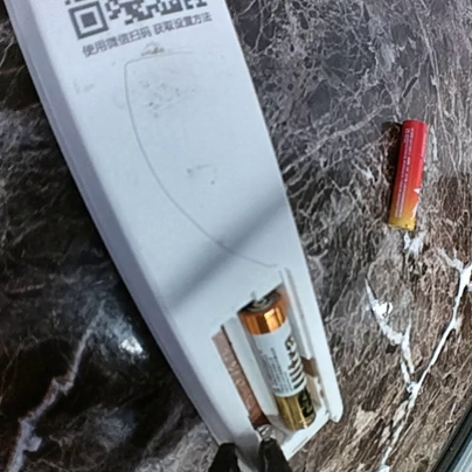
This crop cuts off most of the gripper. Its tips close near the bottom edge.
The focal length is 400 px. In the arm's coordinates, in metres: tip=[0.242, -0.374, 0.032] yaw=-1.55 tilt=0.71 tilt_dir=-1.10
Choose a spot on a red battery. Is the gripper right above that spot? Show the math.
Red battery: at (409, 175)
Going straight down, the gripper lands at: (208, 426)
Error right in the image: about 0.085 m
Error up in the image: about 0.072 m
Image right, in the arm's axes = (cos(yaw), sin(yaw)) = (cos(-1.55), sin(-1.55)) = (0.021, -1.000)
Image up, in the arm's axes = (-sin(yaw), cos(yaw)) = (1.000, 0.021)
Move = error right * image right + error up * image up = 0.085 * (0.021, -1.000) + 0.072 * (1.000, 0.021) = (0.074, -0.083) m
Goal = tip + move = (0.242, -0.374) + (0.074, -0.083) = (0.316, -0.457) m
Length of the move = sqrt(0.074^2 + (-0.083)^2) = 0.111 m
Lined up (within 0.02 m)? 0.111 >= 0.02, so no
